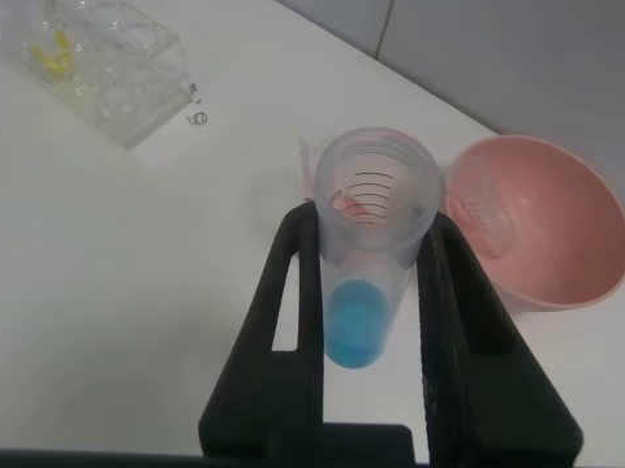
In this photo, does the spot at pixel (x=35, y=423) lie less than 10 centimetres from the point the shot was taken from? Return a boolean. false
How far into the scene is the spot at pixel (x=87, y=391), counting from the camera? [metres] about 0.291 metres
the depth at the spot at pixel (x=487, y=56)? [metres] about 0.394 metres
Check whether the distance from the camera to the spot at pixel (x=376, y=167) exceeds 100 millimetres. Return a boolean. true
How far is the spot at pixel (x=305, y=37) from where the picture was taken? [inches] about 18.9 inches
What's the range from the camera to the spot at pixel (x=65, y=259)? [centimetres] about 33.2 centimetres
